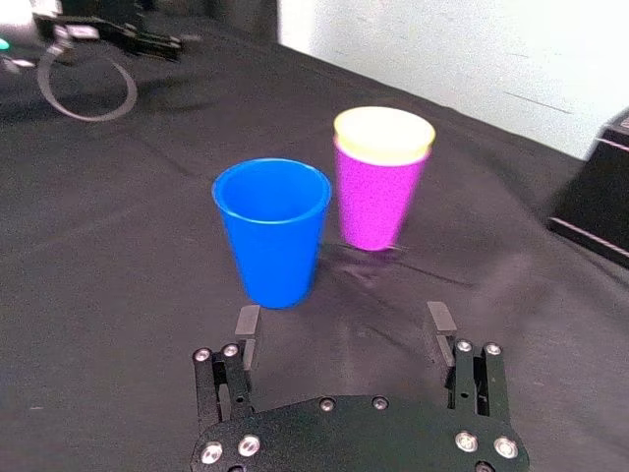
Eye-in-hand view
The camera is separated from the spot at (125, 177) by 0.364m.
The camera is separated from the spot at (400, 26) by 0.808m.
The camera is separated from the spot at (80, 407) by 0.202m.
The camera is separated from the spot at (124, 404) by 0.204m.
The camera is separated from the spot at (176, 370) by 0.220m.
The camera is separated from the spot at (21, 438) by 0.190m.
